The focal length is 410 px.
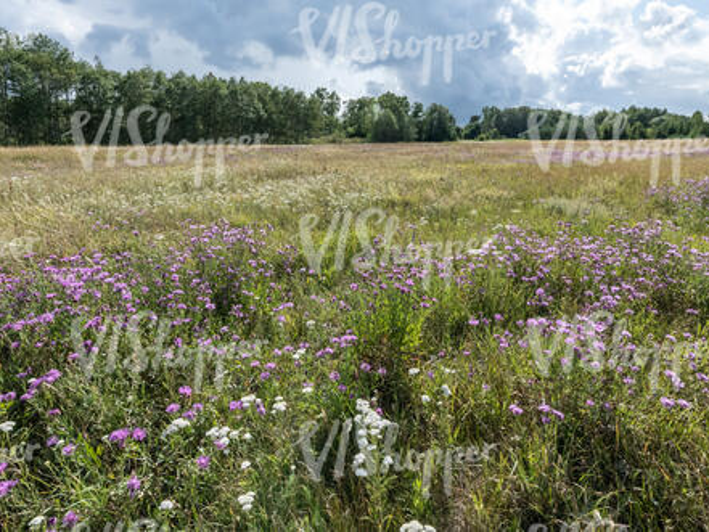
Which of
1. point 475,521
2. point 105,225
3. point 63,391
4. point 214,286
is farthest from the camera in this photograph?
point 105,225

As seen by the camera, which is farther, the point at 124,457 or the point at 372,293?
the point at 372,293

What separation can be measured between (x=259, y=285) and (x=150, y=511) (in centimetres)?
257

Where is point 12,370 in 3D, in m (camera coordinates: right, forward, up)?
(-2.42, 2.88, -0.74)

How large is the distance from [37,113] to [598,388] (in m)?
71.8

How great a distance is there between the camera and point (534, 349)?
9.14 feet

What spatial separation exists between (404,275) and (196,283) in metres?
2.16

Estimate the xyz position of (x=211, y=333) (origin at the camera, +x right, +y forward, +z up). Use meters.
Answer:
(-1.24, 3.55, -0.59)

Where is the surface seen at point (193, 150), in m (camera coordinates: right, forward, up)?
(-11.07, 28.12, 7.98)

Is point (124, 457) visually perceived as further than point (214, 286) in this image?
No

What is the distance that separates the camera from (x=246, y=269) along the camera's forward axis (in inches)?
178

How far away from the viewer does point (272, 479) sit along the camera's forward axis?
6.85 feet

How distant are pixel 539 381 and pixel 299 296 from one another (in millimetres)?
2525

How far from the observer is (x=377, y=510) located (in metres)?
1.88

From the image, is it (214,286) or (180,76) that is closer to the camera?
(214,286)

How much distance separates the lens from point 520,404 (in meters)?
2.46

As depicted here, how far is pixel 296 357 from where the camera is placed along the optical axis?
273 centimetres

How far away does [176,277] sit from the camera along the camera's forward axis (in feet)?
13.1

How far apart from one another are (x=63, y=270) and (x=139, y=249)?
1.43 metres

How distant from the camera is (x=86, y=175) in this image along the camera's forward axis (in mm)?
13646

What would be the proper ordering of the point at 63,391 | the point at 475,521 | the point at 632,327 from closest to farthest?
the point at 475,521
the point at 63,391
the point at 632,327

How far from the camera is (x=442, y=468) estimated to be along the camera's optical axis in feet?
6.97

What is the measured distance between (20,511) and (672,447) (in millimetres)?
3340
